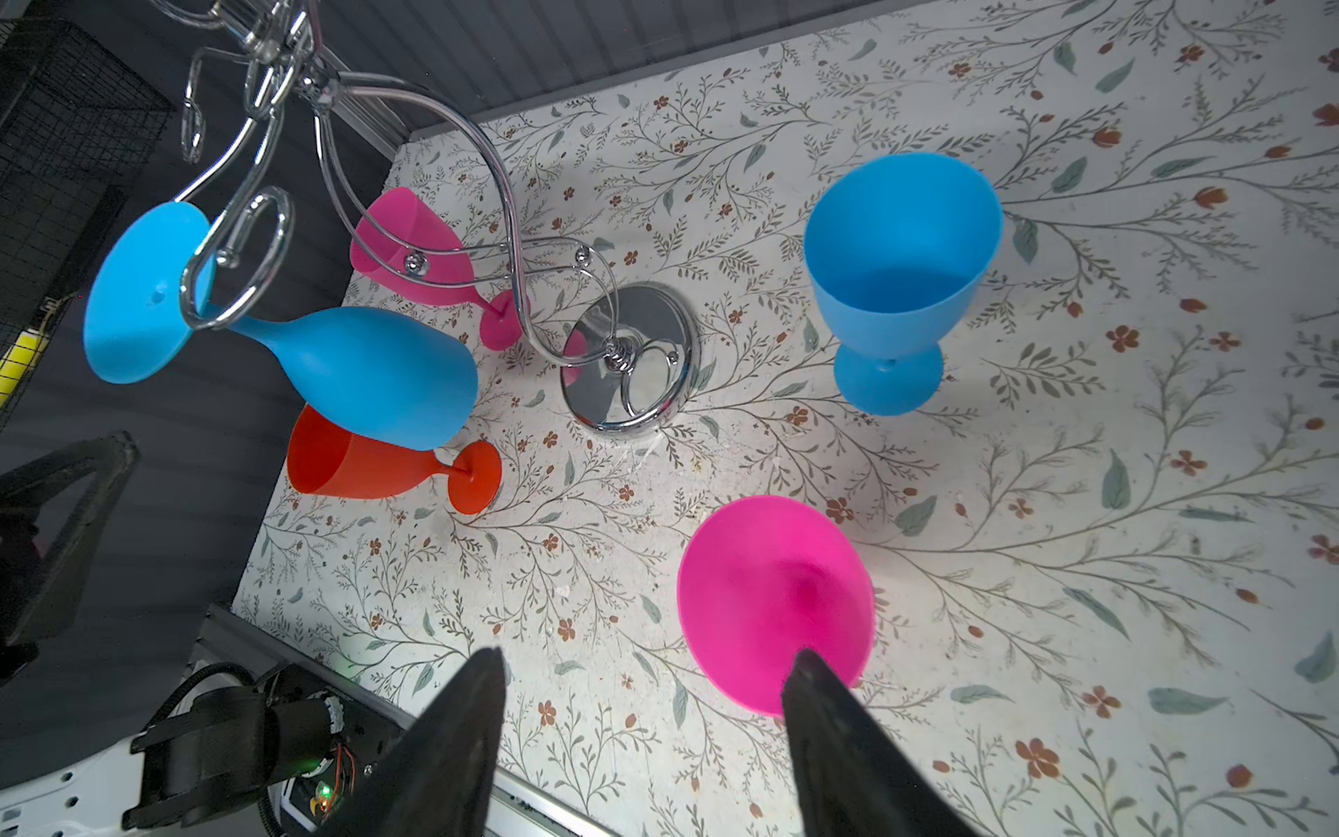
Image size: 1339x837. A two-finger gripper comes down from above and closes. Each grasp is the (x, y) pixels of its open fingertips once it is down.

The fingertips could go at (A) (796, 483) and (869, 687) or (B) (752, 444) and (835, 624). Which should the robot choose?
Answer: A

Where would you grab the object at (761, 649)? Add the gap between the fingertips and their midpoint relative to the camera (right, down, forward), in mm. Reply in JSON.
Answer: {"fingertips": [[810, 499], [810, 716]], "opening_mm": 90, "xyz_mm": [76, 84, 221]}

